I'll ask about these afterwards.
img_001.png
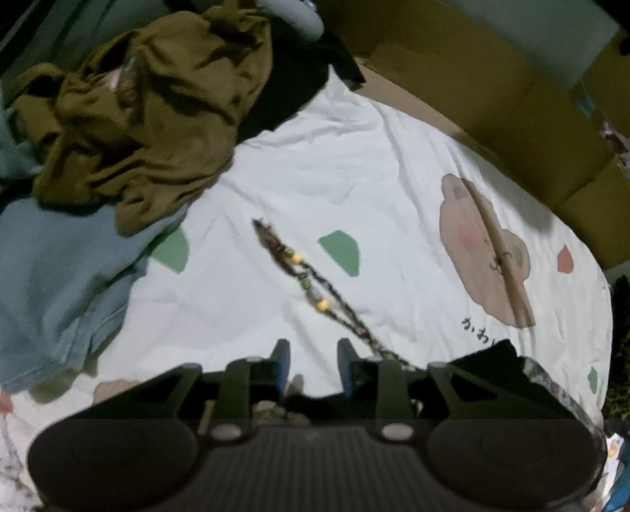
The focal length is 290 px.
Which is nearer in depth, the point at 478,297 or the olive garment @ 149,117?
The olive garment @ 149,117, it seems.
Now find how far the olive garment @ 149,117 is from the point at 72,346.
It's about 24.8 cm.
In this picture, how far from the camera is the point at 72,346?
Roughly 18.4 cm from the viewpoint.
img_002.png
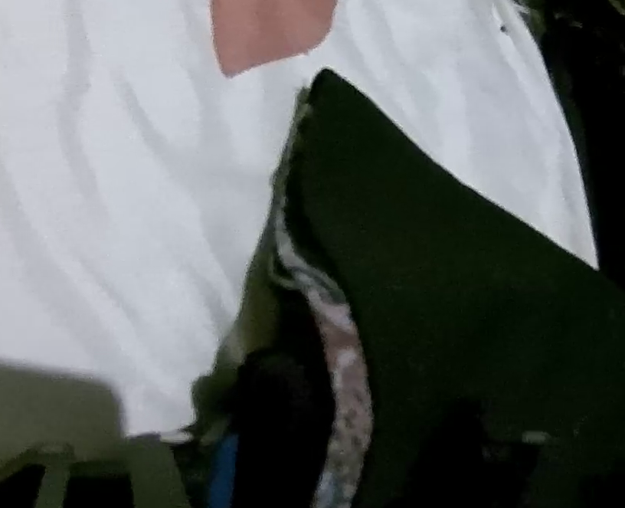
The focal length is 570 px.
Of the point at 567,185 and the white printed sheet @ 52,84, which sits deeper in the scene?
The point at 567,185 is deeper.
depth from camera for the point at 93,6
About 14.2 cm.
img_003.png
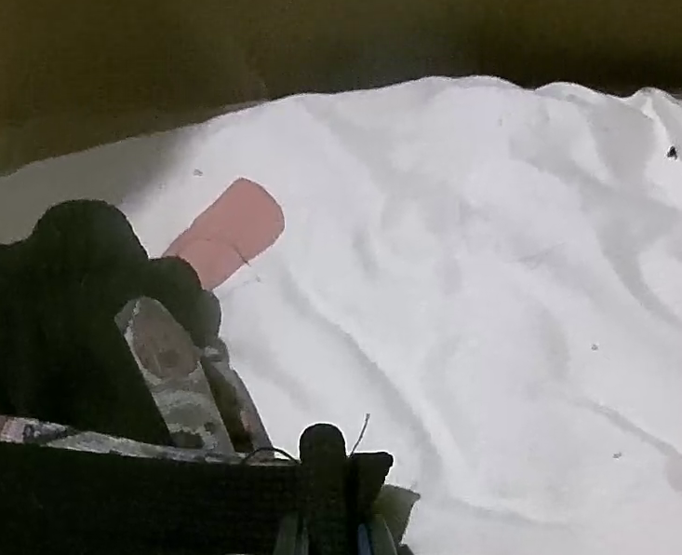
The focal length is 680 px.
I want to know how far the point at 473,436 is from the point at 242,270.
My estimate is 11.4 cm.
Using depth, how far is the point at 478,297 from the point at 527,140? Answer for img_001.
That's roughly 35.9 cm.
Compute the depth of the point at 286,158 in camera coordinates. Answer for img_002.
Estimated at 18.0 cm.
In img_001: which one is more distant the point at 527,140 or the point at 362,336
The point at 527,140, I'd say.
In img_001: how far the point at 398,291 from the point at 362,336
It comes to 6.7 cm.
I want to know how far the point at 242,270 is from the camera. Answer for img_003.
It's about 26.0 cm away.
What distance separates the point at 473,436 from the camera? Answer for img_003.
Somewhere near 18.7 cm.
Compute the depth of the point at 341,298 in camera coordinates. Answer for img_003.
Roughly 23.6 cm.
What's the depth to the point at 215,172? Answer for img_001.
Around 28.1 cm.
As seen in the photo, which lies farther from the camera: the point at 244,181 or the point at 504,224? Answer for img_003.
I think the point at 244,181.
